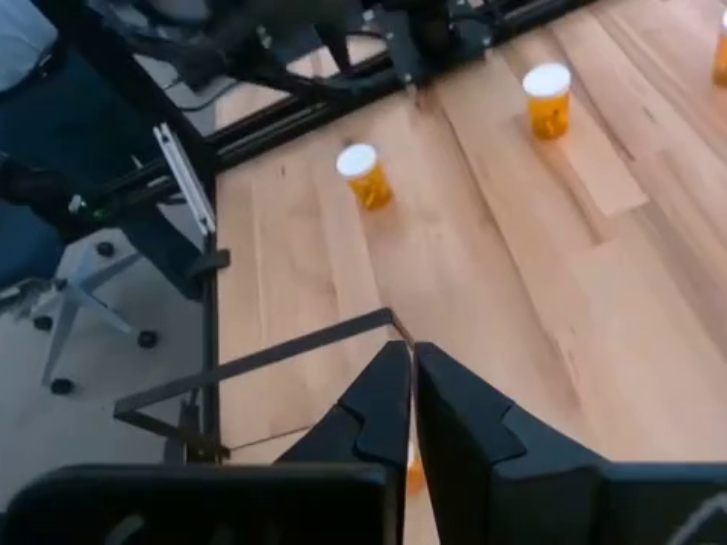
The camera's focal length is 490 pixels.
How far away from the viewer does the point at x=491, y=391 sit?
0.077 m
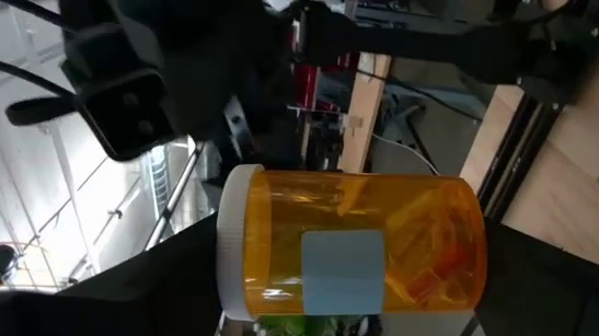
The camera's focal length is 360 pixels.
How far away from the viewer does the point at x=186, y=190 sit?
5.574 m
